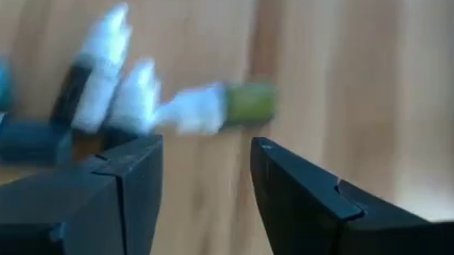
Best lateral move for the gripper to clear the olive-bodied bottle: left.
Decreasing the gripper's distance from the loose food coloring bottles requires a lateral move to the left.
